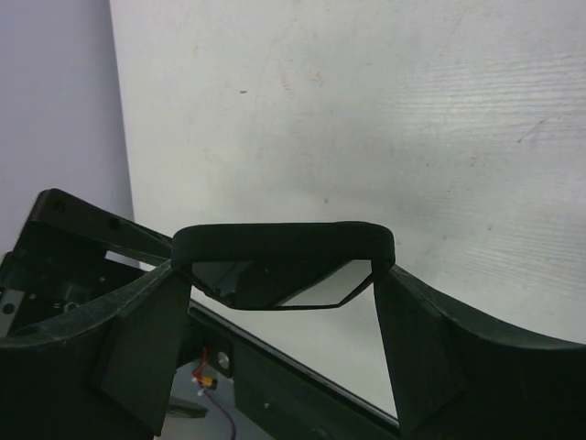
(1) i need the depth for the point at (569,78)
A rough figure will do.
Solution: 9 inches
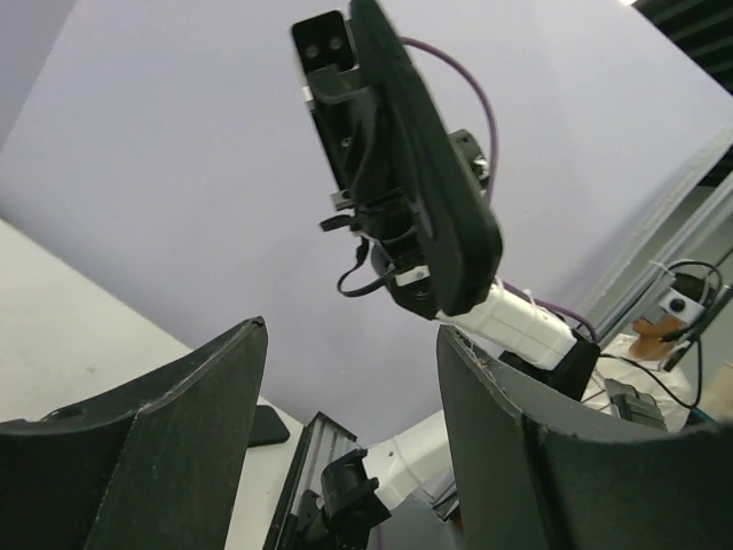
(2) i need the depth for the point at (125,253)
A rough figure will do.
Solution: 32 inches
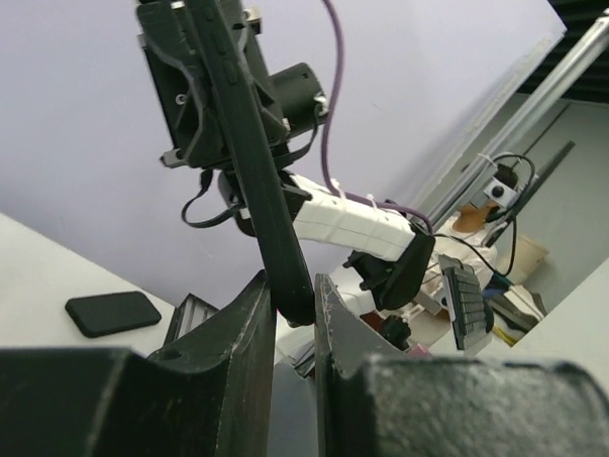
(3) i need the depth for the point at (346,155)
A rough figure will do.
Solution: 32 inches
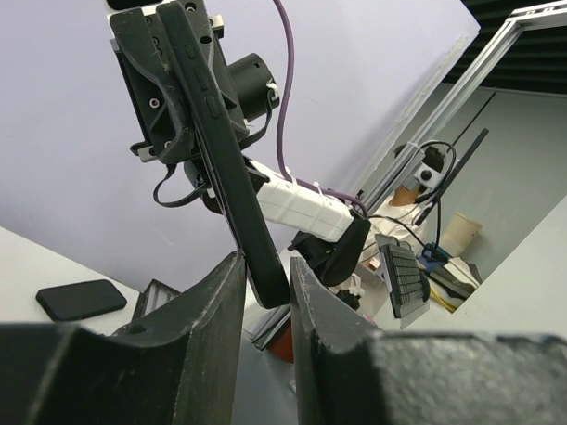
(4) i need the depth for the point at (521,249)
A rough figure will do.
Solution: 92 inches
